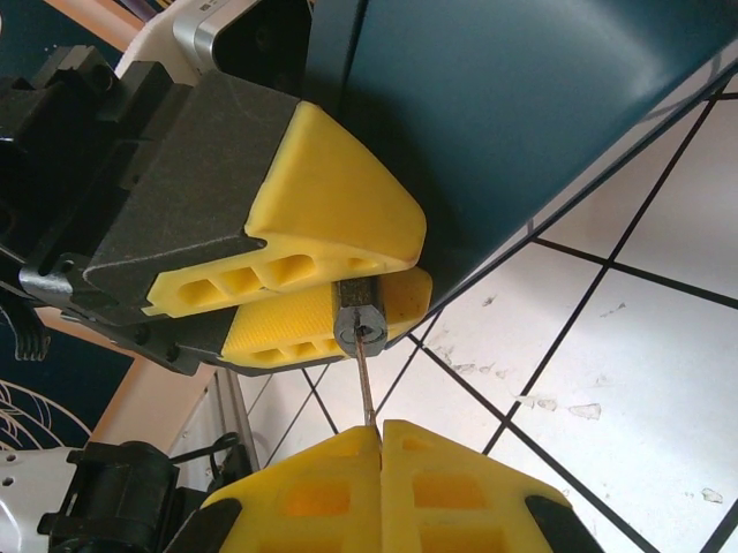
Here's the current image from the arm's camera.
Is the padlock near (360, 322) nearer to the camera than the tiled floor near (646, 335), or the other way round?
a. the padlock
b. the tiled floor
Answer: a
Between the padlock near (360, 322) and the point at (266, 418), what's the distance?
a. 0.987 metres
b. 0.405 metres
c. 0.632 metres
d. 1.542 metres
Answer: b
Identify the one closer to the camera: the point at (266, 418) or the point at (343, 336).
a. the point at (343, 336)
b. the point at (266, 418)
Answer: a
